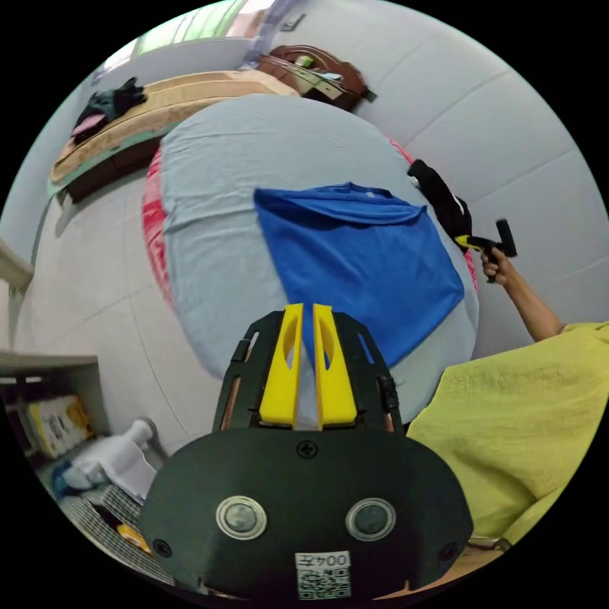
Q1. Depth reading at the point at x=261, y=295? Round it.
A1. 24 centimeters

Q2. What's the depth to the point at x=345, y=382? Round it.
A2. 7 centimeters

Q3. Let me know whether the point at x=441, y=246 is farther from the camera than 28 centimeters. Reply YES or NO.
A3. YES

